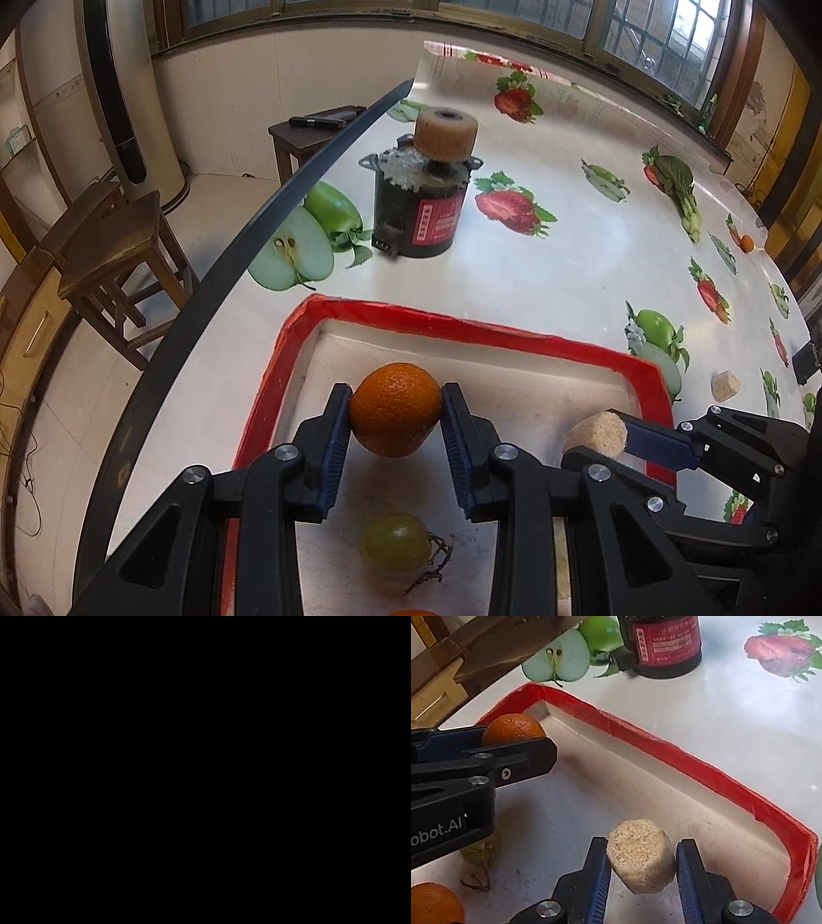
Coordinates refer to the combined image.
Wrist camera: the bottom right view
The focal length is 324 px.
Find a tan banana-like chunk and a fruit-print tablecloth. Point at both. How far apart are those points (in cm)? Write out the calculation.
Tan banana-like chunk: at (641, 863), depth ≈ 10.9 cm
Fruit-print tablecloth: at (817, 729), depth ≈ 17.9 cm
Gap across the image ≈ 12.3 cm
Depth gap = 17.9 − 10.9 = 7.0 cm
Distance = √(gap across the image² + depth gap²) = √(12.3² + 7.0²) = 14.2 cm
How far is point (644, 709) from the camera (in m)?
0.220
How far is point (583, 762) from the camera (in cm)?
19.5
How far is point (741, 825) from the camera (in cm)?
14.7
